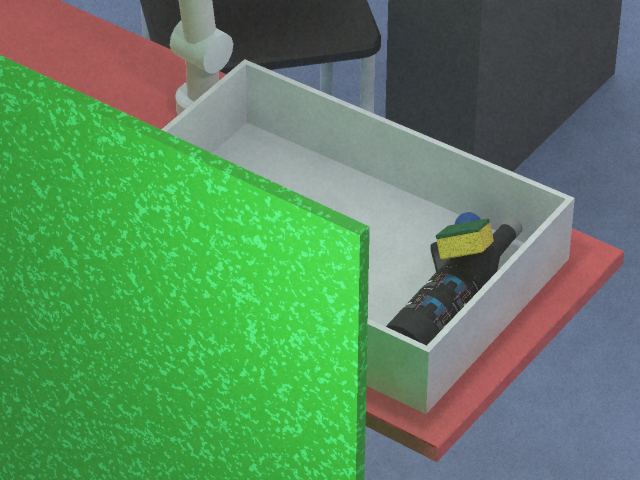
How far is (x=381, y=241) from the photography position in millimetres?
3665

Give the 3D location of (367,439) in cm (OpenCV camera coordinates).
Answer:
(8.9, 37.4, 452.3)

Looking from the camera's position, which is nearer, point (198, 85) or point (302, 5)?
point (198, 85)

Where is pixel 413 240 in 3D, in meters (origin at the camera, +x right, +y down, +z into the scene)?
(0.142, 0.001, 3.667)

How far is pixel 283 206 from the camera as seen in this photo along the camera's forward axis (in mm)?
2903

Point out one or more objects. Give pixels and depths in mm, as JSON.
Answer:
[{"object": "sponge", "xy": [464, 239], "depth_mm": 3443}]

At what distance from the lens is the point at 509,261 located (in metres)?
3.45

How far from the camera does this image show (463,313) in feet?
11.06

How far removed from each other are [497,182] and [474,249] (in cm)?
21.3

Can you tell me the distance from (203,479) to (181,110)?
0.77 metres

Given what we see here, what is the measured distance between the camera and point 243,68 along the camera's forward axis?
380.5 centimetres

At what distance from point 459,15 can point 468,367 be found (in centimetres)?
140.5

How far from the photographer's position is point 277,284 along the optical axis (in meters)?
2.99

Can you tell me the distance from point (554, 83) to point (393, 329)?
1796 mm

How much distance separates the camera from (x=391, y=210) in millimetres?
3720

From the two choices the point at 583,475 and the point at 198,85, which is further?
the point at 583,475

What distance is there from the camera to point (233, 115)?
3.84m

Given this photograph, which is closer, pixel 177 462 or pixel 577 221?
pixel 177 462
